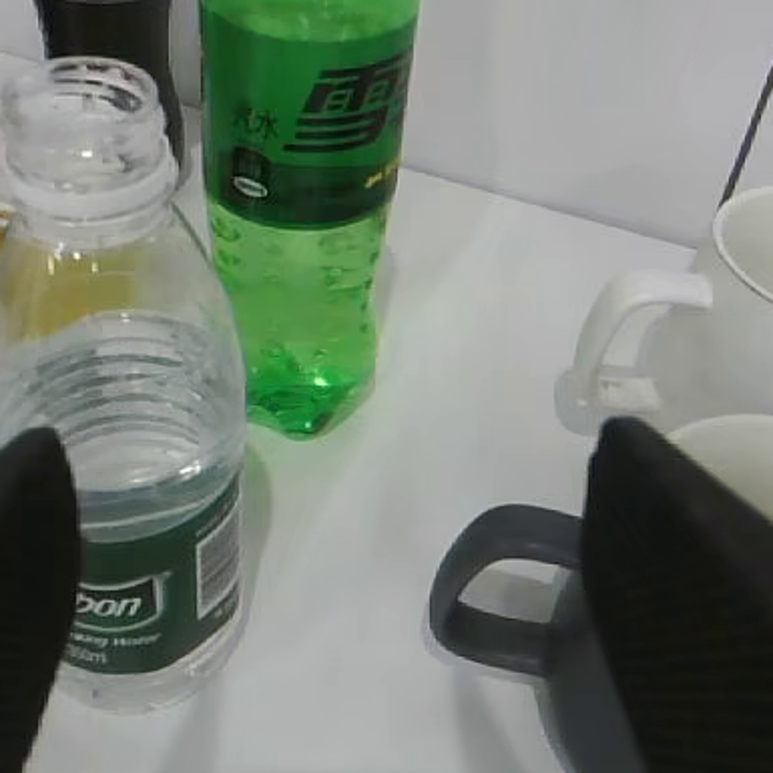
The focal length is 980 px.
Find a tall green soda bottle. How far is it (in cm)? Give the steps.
Pixel: (308, 133)
Edge pixels: (203, 145), (400, 145)
Apparent size = 400 − 203 = 197 px
Real size ≈ 5.6 cm
Depth = focal length × real size / apparent size = 980 × 5.6 / 197 = 27.9 cm
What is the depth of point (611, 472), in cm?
11.2
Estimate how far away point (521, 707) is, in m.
0.27
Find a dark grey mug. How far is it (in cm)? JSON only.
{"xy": [577, 703], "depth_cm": 23.9}
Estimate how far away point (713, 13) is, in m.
0.38
